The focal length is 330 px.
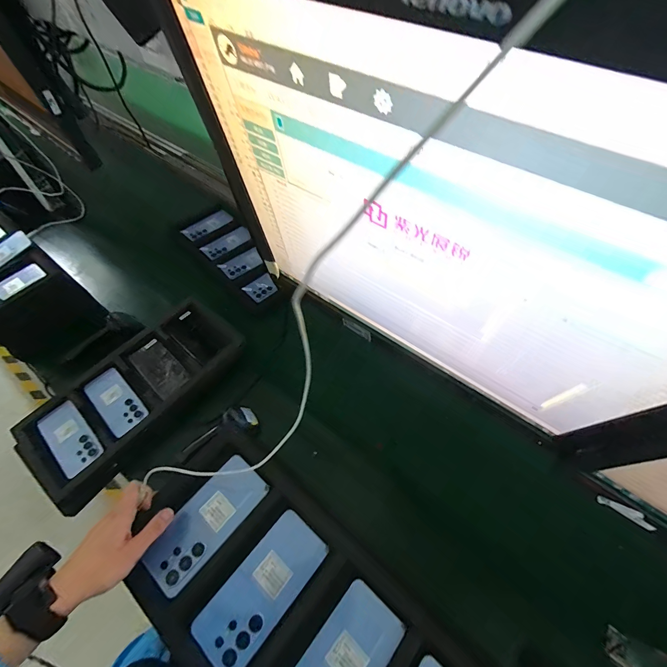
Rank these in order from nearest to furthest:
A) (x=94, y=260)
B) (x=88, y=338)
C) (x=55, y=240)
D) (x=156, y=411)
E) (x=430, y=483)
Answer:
1. (x=430, y=483)
2. (x=156, y=411)
3. (x=88, y=338)
4. (x=55, y=240)
5. (x=94, y=260)

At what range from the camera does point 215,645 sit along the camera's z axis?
1.242 ft

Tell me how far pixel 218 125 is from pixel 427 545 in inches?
20.61

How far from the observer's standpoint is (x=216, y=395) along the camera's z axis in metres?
0.790

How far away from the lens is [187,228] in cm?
111.8

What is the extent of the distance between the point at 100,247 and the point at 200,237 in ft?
0.984

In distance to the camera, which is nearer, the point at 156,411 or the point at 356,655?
the point at 356,655

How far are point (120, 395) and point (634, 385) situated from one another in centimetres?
87.2

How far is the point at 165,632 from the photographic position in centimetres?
38.7

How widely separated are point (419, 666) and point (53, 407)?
0.825m

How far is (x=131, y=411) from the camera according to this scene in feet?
2.393

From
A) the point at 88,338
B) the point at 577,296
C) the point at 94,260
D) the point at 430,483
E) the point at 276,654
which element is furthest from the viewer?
the point at 94,260

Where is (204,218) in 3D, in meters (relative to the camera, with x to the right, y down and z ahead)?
(-0.450, -0.400, 1.143)

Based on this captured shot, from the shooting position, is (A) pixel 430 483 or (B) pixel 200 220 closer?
(A) pixel 430 483

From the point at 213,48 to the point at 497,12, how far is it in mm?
166

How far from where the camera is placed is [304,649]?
380 mm

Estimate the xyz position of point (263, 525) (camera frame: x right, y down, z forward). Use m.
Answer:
(-0.096, 0.263, 0.450)

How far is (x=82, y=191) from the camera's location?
0.869 metres

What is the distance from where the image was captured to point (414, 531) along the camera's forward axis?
44.7cm

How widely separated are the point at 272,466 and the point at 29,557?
11.00 inches

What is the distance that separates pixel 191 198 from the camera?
1.076 meters

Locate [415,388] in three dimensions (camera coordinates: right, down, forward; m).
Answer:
(0.127, 0.085, 0.508)

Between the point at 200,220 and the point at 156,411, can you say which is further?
the point at 200,220
